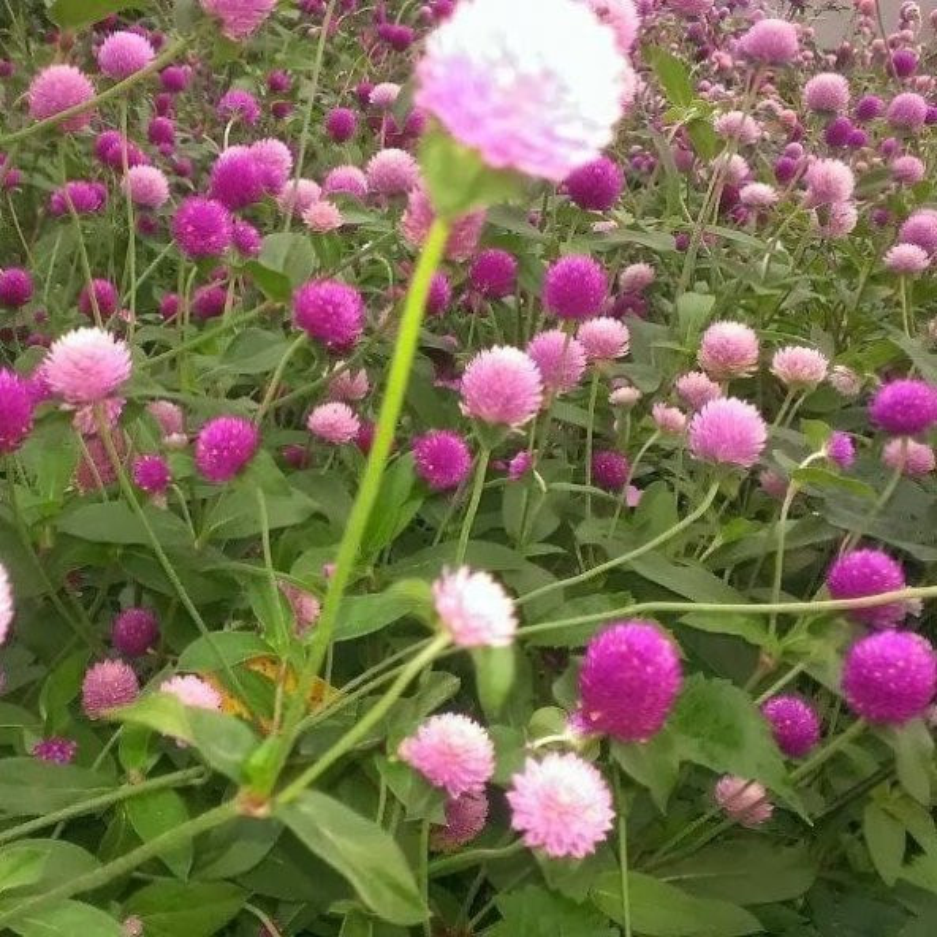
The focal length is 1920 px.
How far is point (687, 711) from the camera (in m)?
0.45
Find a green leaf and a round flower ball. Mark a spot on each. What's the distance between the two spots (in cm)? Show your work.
Green leaf: at (356, 855), depth: about 32.6 cm
Round flower ball: at (629, 681), depth: about 39.4 cm
Difference across the image: about 5.6 cm
Depth difference = 39.4 - 32.6 = 6.8 cm
Straight-line distance = sqrt(difference across the image^2 + depth difference^2) = sqrt(5.6^2 + 6.8^2) = 8.8 cm
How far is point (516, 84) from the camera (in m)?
0.26
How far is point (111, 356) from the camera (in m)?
0.43
